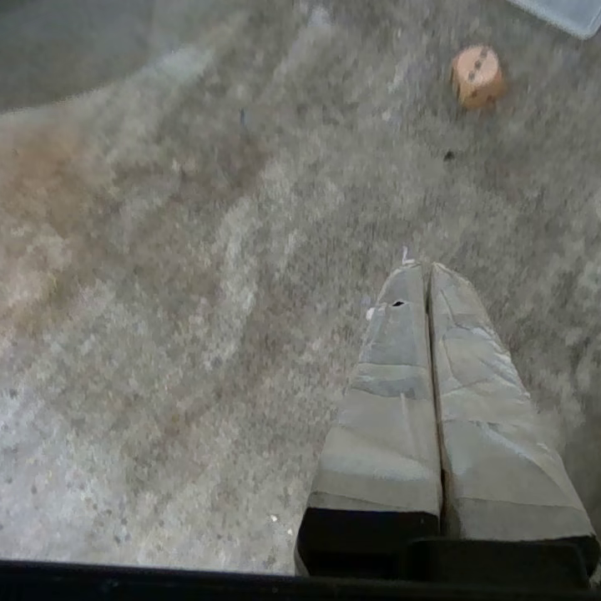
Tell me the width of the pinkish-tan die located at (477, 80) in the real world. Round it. 5 cm
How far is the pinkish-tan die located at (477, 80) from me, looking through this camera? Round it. 60 cm
